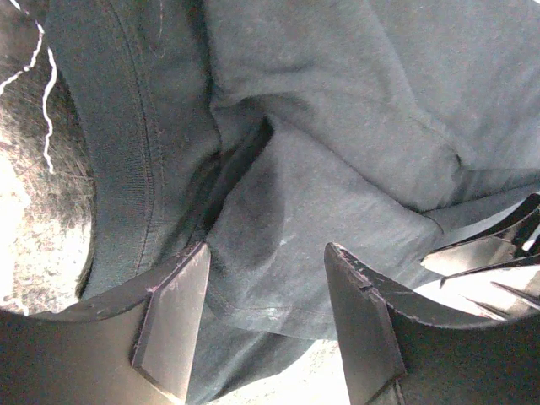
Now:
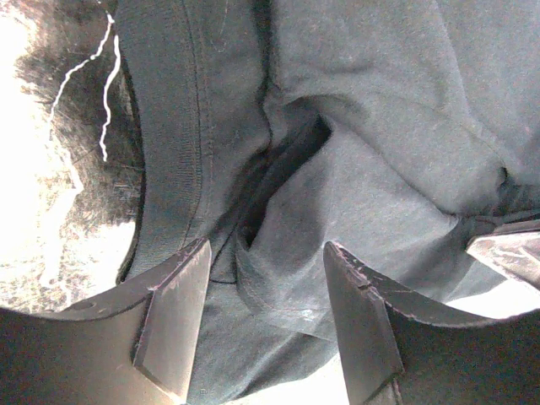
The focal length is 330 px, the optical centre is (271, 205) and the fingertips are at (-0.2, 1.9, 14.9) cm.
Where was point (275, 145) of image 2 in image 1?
[225, 146]
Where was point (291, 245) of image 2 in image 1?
[249, 242]
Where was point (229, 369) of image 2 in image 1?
[202, 371]
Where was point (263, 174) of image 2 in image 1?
[217, 175]
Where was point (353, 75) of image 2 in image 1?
[294, 74]
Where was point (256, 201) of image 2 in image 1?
[212, 201]
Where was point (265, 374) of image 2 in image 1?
[239, 372]
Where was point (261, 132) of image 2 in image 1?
[209, 134]
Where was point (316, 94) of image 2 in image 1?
[259, 94]
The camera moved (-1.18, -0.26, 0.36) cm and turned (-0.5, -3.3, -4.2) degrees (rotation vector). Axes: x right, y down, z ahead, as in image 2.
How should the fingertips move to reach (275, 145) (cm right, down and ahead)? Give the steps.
Same point in image 1: (225, 146)
Lens distortion: small
Corrected for the turn = (225, 146) rotated by (0.5, 3.3, 4.2) degrees = (249, 141)
Parallax in x = 249 - 275 = -26 px
Pixels from centre = 249 - 271 = -22 px
Depth = (focal length · move right - pixels from centre · move ahead) / parallax = (330 · (-1.18) - (-22) · 0.36) / (-26) = (-389.4 - (-7.92)) / (-26) = -381.48 / (-26) = 14.7 cm
Right of the camera = (x - centre x) · depth / focal length = (275 - 271) · 14.7 / 330 = 0.2 cm
Down from the camera = (y - centre y) · depth / focal length = (145 - 205) · 14.7 / 330 = -2.7 cm
From the fingertips = (right, down, depth) - fingertips = (0.2, -2.7, 14.7) - (-0.2, 1.9, 14.9) = (0.4, -4.6, -0.2) cm
Between the fingers? no
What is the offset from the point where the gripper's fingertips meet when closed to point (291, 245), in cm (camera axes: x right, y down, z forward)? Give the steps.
Same point in image 1: (249, 242)
Lens distortion: small
Corrected for the turn = (249, 242) rotated by (0.5, 3.3, 4.2) degrees = (265, 238)
Parallax in x = 265 - 291 = -26 px
Pixels from centre = 265 - 271 = -6 px
Depth = (focal length · move right - pixels from centre · move ahead) / parallax = (330 · (-1.18) - (-6) · 0.36) / (-26) = (-389.4 - (-2.16)) / (-26) = -387.24 / (-26) = 14.9 cm
Right of the camera = (x - centre x) · depth / focal length = (291 - 271) · 14.9 / 330 = 0.9 cm
Down from the camera = (y - centre y) · depth / focal length = (245 - 205) · 14.9 / 330 = 1.8 cm
From the fingertips = (right, down, depth) - fingertips = (0.9, 1.8, 14.9) - (-0.2, 1.9, 14.9) = (1.1, -0.1, 0.0) cm
Between the fingers? yes
